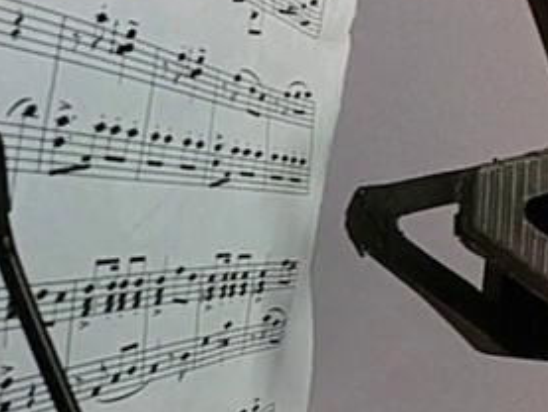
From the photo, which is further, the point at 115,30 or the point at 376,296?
the point at 376,296

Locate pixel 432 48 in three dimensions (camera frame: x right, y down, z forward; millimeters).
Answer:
(127, -123, 517)

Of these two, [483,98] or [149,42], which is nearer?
[149,42]

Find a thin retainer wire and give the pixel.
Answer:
[44,345]

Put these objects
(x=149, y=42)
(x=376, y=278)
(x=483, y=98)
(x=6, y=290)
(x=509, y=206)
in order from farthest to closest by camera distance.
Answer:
(x=376, y=278)
(x=483, y=98)
(x=509, y=206)
(x=149, y=42)
(x=6, y=290)

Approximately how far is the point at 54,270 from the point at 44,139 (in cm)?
2.0

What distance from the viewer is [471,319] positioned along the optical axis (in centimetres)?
19.7

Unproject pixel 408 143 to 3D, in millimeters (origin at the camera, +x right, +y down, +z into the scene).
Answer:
(107, -49, 529)

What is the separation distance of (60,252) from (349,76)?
1.562ft

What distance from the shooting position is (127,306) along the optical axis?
0.117m

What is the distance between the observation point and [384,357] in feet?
1.785

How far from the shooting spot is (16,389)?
9.4 cm

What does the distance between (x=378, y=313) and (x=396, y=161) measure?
0.406ft

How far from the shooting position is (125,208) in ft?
0.371

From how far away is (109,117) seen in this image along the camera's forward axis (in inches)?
4.20

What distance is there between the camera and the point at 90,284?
10.7 centimetres

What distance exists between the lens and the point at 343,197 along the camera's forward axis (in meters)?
0.555

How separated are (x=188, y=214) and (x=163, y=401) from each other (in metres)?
0.038
